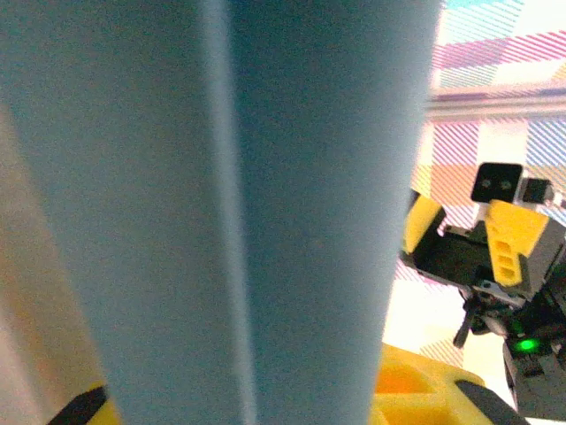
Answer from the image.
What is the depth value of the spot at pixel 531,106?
67.5 centimetres.

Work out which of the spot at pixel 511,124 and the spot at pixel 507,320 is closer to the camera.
The spot at pixel 507,320.

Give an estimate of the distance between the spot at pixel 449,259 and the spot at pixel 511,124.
55.5 centimetres.

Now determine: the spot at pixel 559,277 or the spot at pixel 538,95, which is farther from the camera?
The spot at pixel 538,95.

